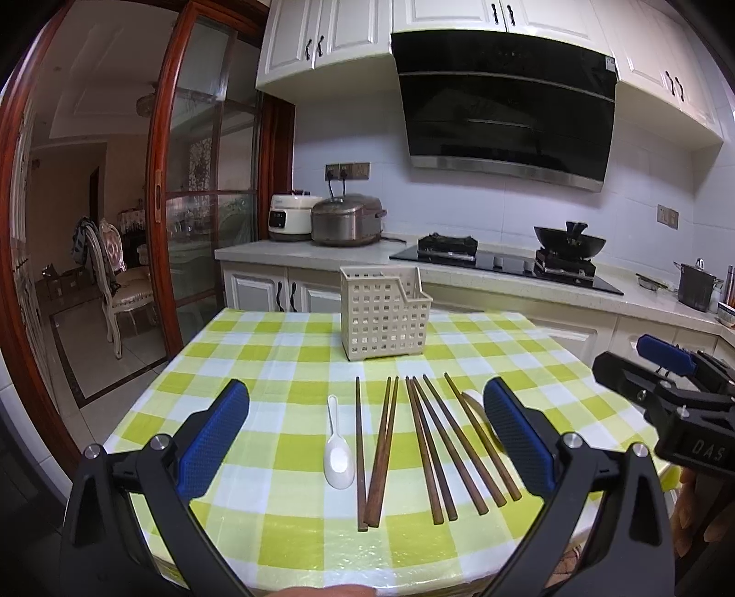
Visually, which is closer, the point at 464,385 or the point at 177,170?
the point at 464,385

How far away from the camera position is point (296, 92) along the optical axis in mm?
1169

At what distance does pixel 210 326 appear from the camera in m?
0.58

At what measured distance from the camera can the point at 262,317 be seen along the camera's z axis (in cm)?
65.2

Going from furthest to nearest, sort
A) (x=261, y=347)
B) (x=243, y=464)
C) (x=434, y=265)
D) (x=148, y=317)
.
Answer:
1. (x=148, y=317)
2. (x=434, y=265)
3. (x=261, y=347)
4. (x=243, y=464)

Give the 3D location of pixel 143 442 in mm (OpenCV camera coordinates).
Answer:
(-281, 177, 241)

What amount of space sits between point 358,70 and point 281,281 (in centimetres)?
99.8

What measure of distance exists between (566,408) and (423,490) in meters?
0.27

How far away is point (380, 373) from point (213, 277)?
1.21 m

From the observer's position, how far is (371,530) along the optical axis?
19.2 cm

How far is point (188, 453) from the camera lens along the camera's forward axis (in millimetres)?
65

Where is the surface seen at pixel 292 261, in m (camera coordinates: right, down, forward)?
(-0.255, -0.142, 0.953)

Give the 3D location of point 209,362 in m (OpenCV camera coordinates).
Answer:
(-0.280, 0.107, 0.443)

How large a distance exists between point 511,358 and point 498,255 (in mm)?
761

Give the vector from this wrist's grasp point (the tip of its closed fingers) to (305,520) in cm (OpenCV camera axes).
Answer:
(-5.5, 16.5, 6.7)

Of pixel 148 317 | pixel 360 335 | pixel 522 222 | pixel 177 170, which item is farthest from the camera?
pixel 148 317

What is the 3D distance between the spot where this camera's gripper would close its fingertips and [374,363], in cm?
35.3

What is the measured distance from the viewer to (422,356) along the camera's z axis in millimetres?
504

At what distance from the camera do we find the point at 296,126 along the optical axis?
141.7 centimetres

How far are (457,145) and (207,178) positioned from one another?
116.8 centimetres

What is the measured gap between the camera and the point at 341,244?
1.11 m

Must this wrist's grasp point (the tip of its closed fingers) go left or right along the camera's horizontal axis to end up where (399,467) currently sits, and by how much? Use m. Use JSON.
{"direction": "right", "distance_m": 0.036}

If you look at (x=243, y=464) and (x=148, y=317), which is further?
(x=148, y=317)

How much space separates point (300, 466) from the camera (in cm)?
26.2

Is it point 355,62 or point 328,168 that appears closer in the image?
point 355,62

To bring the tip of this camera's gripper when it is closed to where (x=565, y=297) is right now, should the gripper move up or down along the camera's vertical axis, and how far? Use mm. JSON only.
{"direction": "up", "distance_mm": 48}

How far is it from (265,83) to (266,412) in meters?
1.46
